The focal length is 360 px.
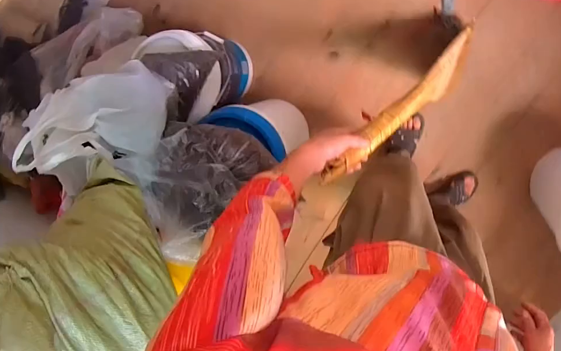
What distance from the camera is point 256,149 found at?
0.84 metres

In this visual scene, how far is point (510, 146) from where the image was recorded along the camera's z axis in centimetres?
106.2

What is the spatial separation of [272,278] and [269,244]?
5.6 centimetres

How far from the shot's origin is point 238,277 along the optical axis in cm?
23.0

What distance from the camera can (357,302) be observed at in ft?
0.80

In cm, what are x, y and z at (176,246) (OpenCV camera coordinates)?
(-23.1, 14.4, 74.4)

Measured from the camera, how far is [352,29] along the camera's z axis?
112.9cm

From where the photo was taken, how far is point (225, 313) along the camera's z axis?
0.19 meters

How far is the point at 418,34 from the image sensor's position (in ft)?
3.48

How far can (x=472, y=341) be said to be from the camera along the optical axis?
26.6 cm

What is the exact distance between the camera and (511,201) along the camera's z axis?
1.11 metres

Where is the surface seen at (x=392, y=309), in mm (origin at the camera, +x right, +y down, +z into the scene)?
(82, 100, 243)

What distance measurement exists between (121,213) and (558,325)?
163.6 centimetres

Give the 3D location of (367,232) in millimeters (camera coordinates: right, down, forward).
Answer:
(130, 85, 518)
